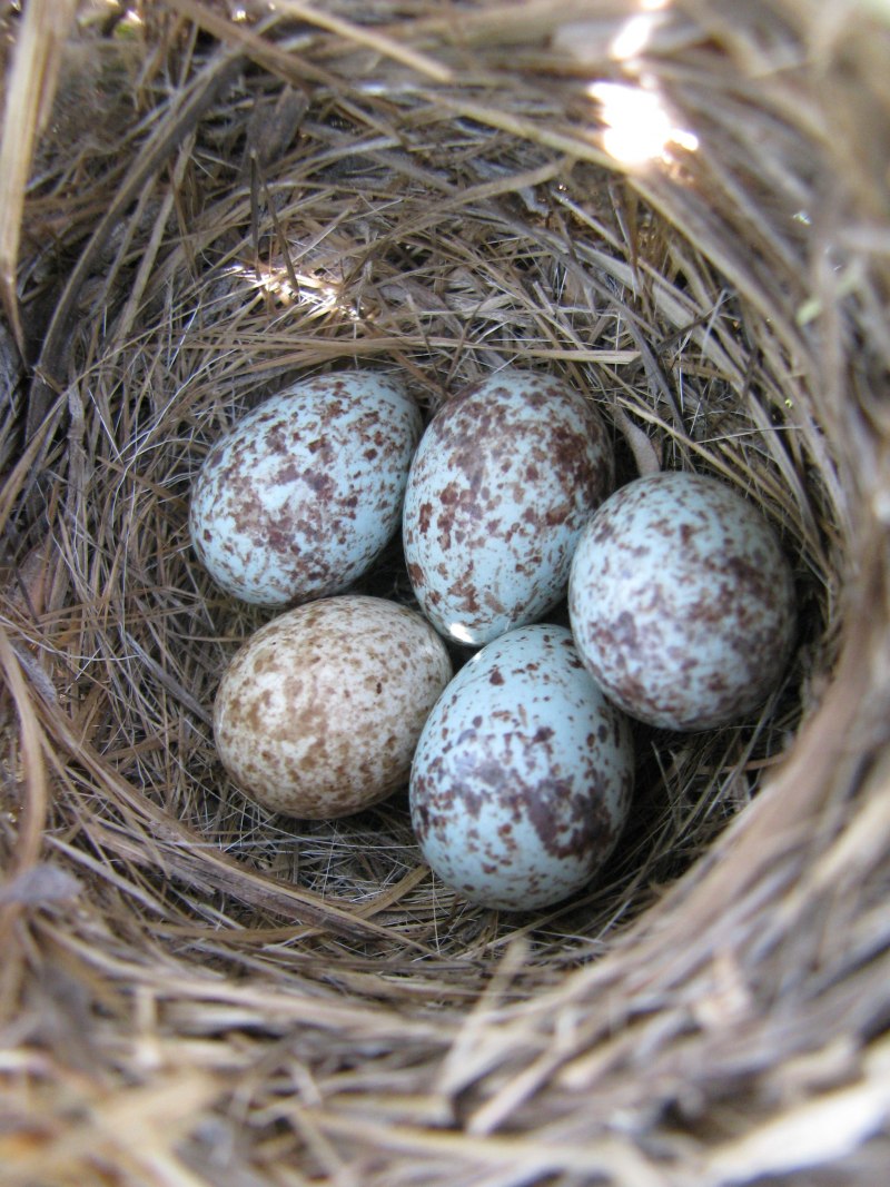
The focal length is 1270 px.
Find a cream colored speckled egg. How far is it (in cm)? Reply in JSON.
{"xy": [327, 705], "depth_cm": 9.1}
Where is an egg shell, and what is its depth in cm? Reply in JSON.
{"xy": [522, 774], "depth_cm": 8.5}
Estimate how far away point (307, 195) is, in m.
0.100
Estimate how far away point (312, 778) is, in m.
0.092
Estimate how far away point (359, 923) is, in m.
0.091
